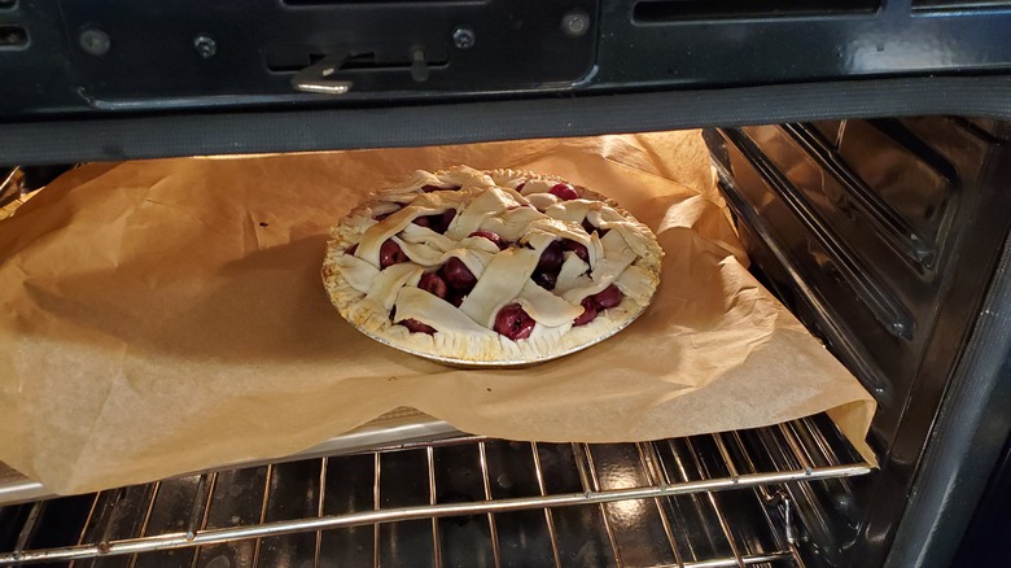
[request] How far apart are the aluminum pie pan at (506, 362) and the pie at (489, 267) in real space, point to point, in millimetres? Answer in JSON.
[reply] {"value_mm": 79}
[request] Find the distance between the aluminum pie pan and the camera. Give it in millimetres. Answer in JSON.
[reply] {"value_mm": 684}
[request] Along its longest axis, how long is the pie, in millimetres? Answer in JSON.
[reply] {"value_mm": 242}
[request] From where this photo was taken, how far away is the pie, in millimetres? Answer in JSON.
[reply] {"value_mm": 731}
